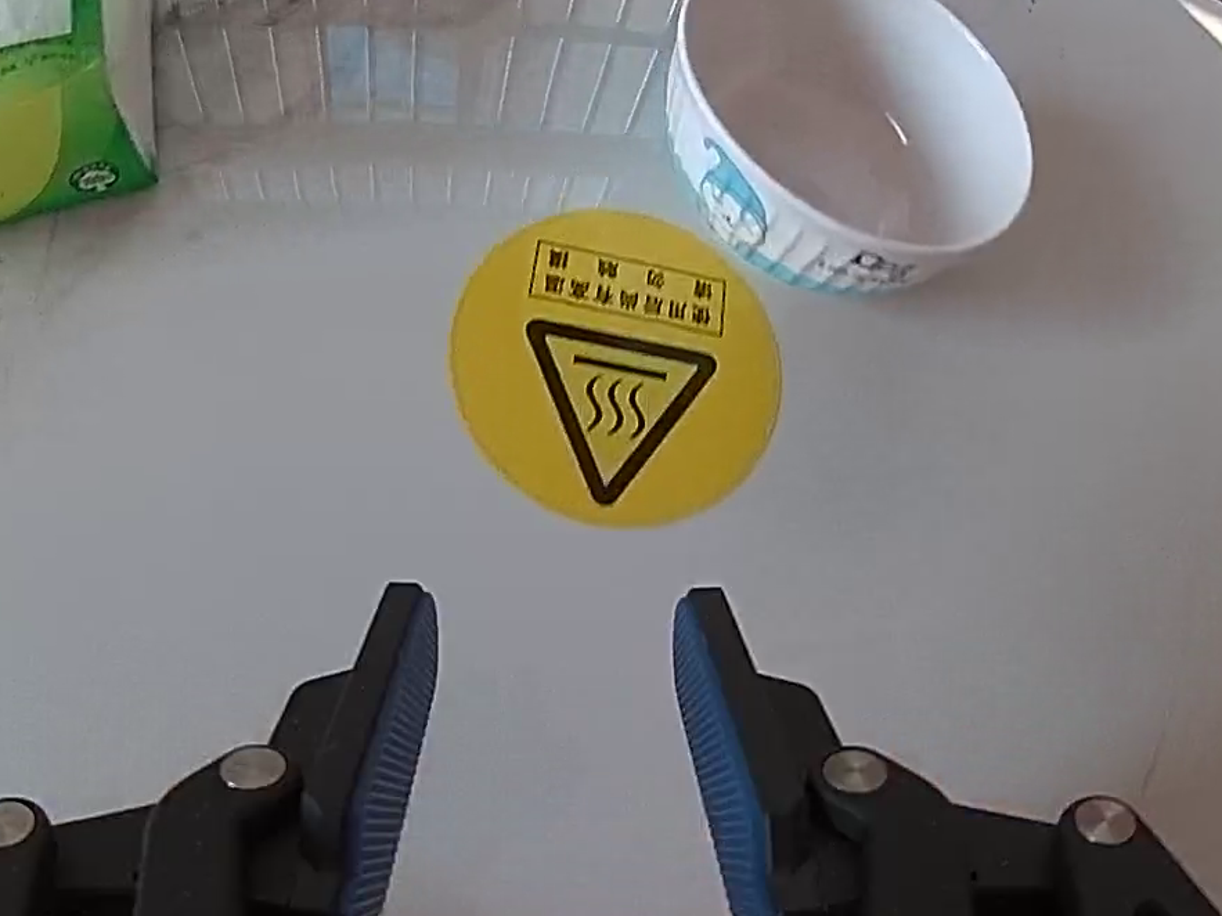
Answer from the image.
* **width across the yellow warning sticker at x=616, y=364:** 9.8 cm
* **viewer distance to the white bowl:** 27.8 cm
